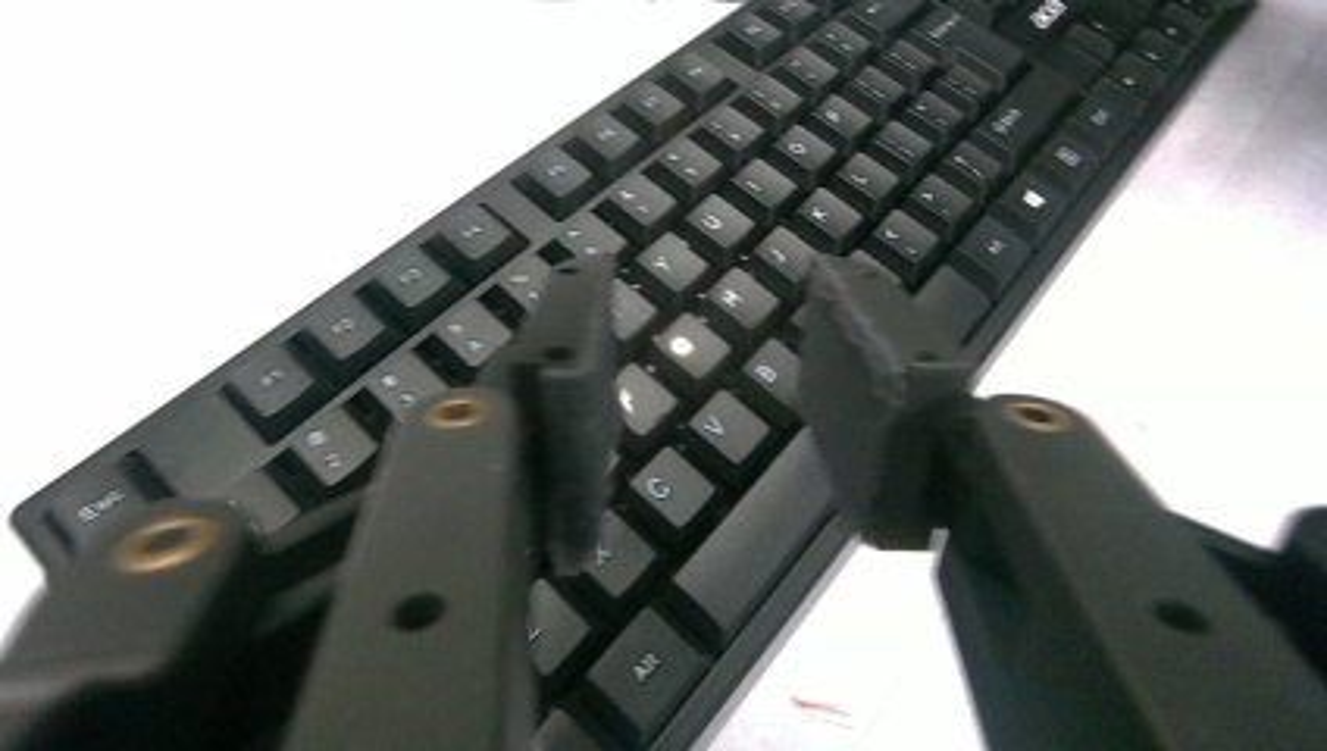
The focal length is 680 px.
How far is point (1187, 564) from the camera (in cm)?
5.8
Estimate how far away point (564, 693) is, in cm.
12.7
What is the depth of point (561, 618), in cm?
12.9
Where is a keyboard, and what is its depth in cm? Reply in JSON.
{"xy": [909, 136], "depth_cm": 19.6}
